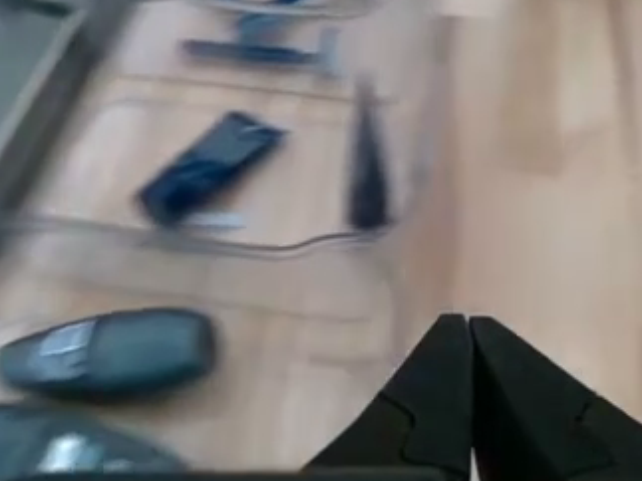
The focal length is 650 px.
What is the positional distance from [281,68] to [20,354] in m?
0.256

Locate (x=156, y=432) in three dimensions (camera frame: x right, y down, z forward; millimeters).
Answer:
(-83, 99, 346)

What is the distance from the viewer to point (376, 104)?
0.458 meters

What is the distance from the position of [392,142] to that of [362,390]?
0.175 m

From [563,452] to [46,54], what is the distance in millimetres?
477

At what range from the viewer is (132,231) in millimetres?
415

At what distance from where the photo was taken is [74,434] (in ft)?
1.015

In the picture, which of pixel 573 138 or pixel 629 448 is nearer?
pixel 629 448

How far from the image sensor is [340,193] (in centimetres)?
41.8

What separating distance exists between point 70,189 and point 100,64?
0.112m

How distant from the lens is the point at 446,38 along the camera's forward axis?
1.607 ft

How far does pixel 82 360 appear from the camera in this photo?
329mm

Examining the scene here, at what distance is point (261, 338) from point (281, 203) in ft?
0.305

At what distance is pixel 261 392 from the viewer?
13.88 inches

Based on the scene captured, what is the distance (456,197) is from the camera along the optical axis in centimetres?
40.9

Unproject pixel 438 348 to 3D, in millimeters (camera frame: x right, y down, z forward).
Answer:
(17, 15, 89)

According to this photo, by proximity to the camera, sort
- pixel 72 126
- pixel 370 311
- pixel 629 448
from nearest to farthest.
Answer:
1. pixel 629 448
2. pixel 370 311
3. pixel 72 126

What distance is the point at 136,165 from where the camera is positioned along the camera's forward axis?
443mm

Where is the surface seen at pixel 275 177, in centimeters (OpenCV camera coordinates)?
(-2.8, -4.1, 42.9)

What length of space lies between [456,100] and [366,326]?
0.188m

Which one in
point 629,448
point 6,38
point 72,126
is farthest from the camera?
point 72,126

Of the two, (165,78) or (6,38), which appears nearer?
(6,38)
